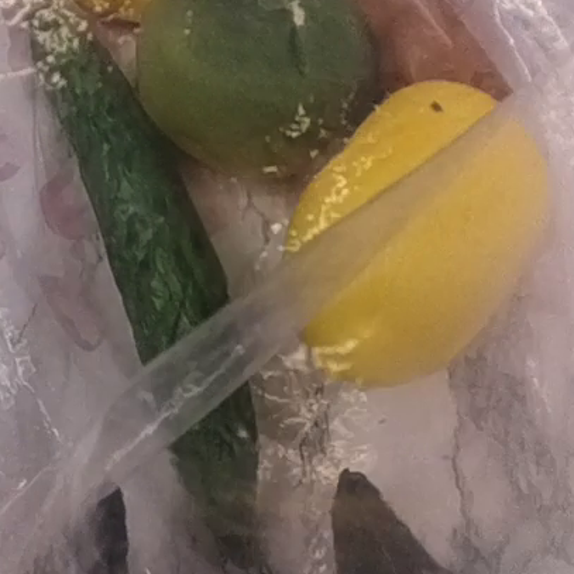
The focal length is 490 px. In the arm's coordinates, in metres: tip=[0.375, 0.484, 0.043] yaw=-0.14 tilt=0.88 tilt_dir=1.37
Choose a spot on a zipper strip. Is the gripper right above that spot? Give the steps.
Zipper strip: at (203, 361)
Where the gripper would land: (215, 495)
Error right in the picture ≈ -0.003 m
Error up in the picture ≈ 0.037 m
Picture right, in the arm's axes = (cos(yaw), sin(yaw)) = (cos(-0.14), sin(-0.14)) = (0.990, -0.140)
Picture up, in the arm's axes = (-sin(yaw), cos(yaw)) = (0.140, 0.990)
Move = error right × picture right + error up × picture up = -0.003 × (0.990, -0.140) + 0.037 × (0.140, 0.990) = (0.002, 0.037) m
New position = tip + move = (0.375, 0.484) + (0.002, 0.037) = (0.377, 0.521) m
Distance to move = √(0.002² + 0.037²) = 0.037 m
Lined up (within 0.02 m)? 0.037 ≥ 0.02, so no
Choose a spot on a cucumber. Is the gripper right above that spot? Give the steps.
Cucumber: at (133, 234)
Where the gripper would land: (215, 495)
Error right in the picture ≈ -0.023 m
Error up in the picture ≈ 0.068 m
Picture right, in the arm's axes = (cos(yaw), sin(yaw)) = (cos(-0.14), sin(-0.14)) = (0.990, -0.140)
Picture up, in the arm's axes = (-sin(yaw), cos(yaw)) = (0.140, 0.990)
Move = error right × picture right + error up × picture up = -0.023 × (0.990, -0.140) + 0.068 × (0.140, 0.990) = (-0.013, 0.071) m
New position = tip + move = (0.375, 0.484) + (-0.013, 0.071) = (0.362, 0.555) m
Distance to move = √((-0.013)² + 0.071²) = 0.072 m
Lined up (within 0.02 m)? 0.072 ≥ 0.02, so no
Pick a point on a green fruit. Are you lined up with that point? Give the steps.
Green fruit: at (253, 58)
Where the gripper would land: (215, 495)
Error right in the picture ≈ 0.007 m
Error up in the picture ≈ 0.106 m
Picture right, in the arm's axes = (cos(yaw), sin(yaw)) = (cos(-0.14), sin(-0.14)) = (0.990, -0.140)
Picture up, in the arm's axes = (-sin(yaw), cos(yaw)) = (0.140, 0.990)
Move = error right × picture right + error up × picture up = 0.007 × (0.990, -0.140) + 0.106 × (0.140, 0.990) = (0.022, 0.104) m
New position = tip + move = (0.375, 0.484) + (0.022, 0.104) = (0.397, 0.588) m
Distance to move = √(0.022² + 0.104²) = 0.106 m
Lined up (within 0.02 m)? 0.106 ≥ 0.02, so no
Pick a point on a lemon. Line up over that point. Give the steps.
Lemon: at (429, 234)
Where the gripper would land: (215, 495)
Error right in the picture ≈ 0.042 m
Error up in the picture ≈ 0.052 m
Picture right, in the arm's axes = (cos(yaw), sin(yaw)) = (cos(-0.14), sin(-0.14)) = (0.990, -0.140)
Picture up, in the arm's axes = (-sin(yaw), cos(yaw)) = (0.140, 0.990)
Move = error right × picture right + error up × picture up = 0.042 × (0.990, -0.140) + 0.052 × (0.140, 0.990) = (0.049, 0.046) m
New position = tip + move = (0.375, 0.484) + (0.049, 0.046) = (0.424, 0.530) m
Distance to move = √(0.049² + 0.046²) = 0.067 m
Lined up before the move (within 0.02 m)? 0.067 ≥ 0.02, so no
